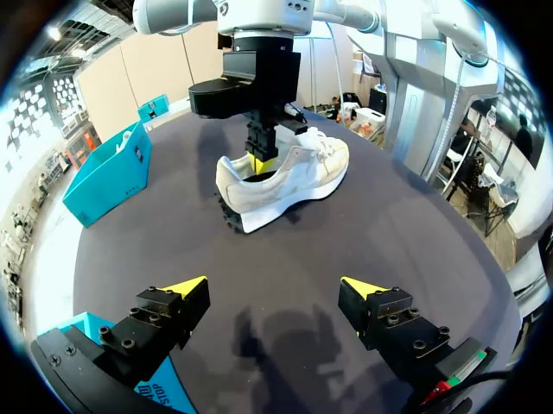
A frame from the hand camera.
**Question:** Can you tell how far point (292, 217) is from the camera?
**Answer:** 0.319 meters

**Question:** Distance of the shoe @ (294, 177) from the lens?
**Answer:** 0.276 meters

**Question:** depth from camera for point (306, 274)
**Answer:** 0.250 meters

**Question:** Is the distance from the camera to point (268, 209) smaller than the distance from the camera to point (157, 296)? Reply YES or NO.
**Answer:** NO

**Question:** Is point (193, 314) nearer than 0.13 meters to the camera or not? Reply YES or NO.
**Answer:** YES

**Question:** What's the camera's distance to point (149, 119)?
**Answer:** 1.215 meters

